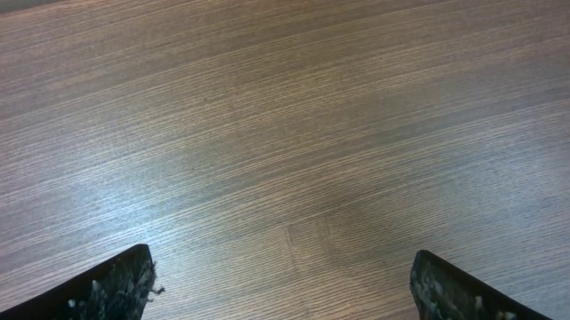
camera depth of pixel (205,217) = 27 cm
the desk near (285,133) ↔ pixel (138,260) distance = 21 cm
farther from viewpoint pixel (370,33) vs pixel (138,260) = pixel (370,33)
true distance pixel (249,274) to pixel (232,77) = 19 cm
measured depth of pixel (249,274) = 26 cm
